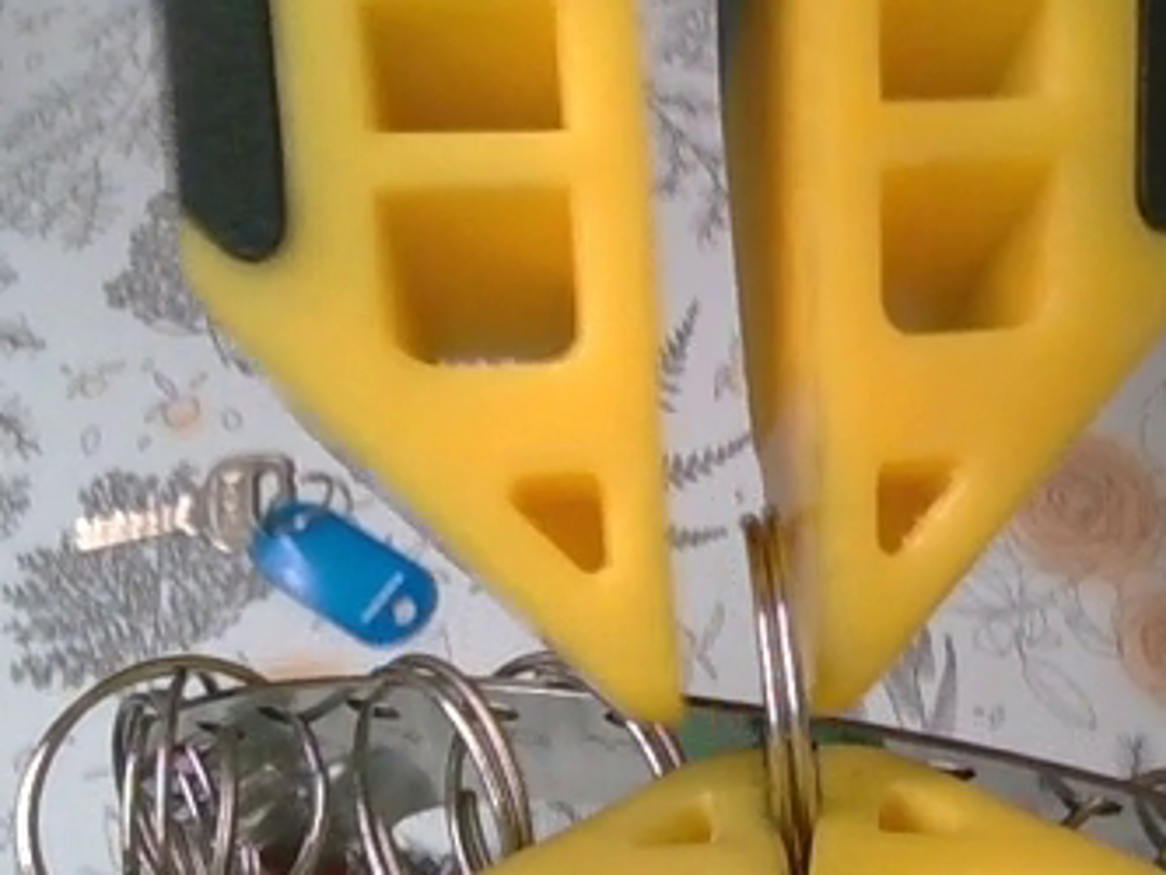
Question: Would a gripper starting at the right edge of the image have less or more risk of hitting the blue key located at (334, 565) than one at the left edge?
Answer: Less.

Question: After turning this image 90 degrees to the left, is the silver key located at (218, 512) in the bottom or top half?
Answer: Bottom.

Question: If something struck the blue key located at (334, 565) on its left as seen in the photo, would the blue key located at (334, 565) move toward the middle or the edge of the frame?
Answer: The middle.

